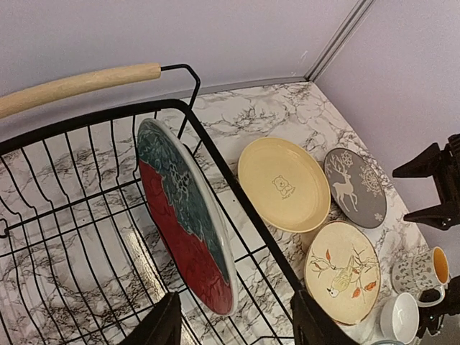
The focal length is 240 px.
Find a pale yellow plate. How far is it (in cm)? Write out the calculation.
Pixel: (283, 181)
Edges: (256, 140), (315, 228)
Apparent size = √((315 - 256)² + (228 - 140)²) = 106 px
True size ≈ 19.8 cm
Depth = focal length × true size / apparent size = 240 × 19.8 / 106 = 44.8 cm
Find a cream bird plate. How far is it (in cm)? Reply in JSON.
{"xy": [342, 269], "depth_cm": 40.4}
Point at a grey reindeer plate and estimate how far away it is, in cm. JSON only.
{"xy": [358, 193], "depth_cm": 52.7}
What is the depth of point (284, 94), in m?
0.629
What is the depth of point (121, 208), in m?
0.334
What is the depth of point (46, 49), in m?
0.247
